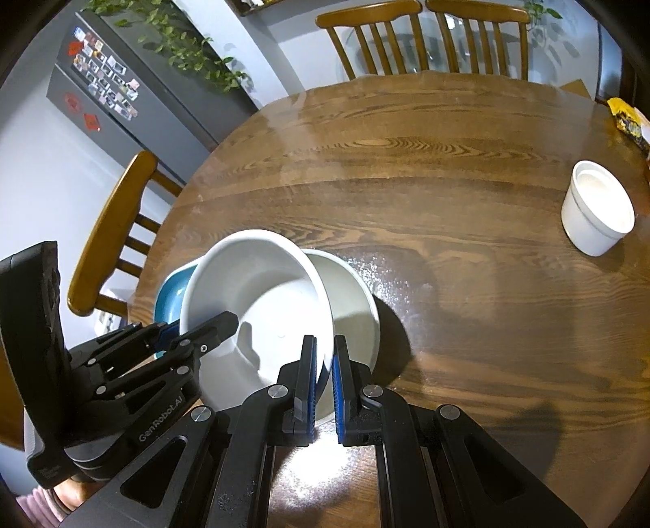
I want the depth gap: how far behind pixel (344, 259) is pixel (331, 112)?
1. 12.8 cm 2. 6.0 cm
1.
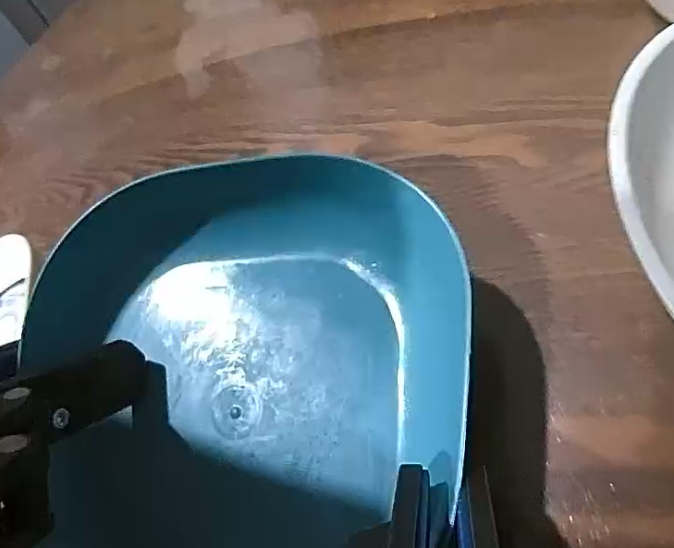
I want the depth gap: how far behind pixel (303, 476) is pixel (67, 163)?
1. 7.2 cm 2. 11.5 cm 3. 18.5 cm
3.
